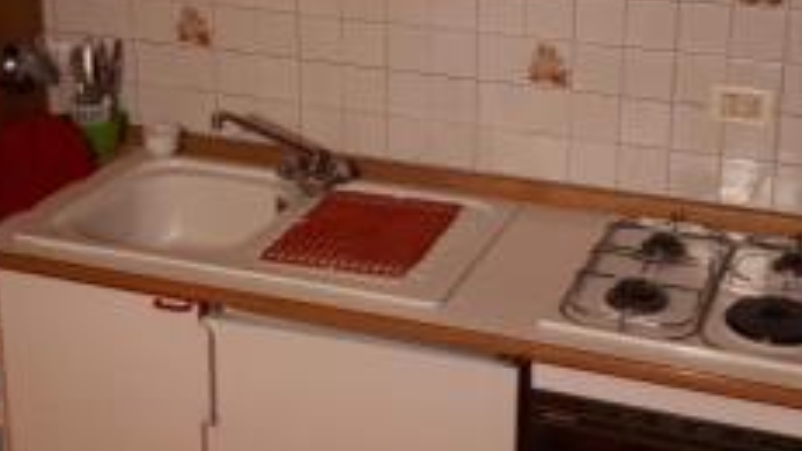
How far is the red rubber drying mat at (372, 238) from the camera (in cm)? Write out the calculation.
Edge pixels: (260, 256), (461, 205)
True size ≈ 36.4 cm
Size in the image = √((461 − 260)² + (256 − 205)²) = 207 px
Focal length ≈ 1460 px
Distance = focal length × true size ÷ size in the image = 1460 × 36.4 ÷ 207 = 256.7 cm
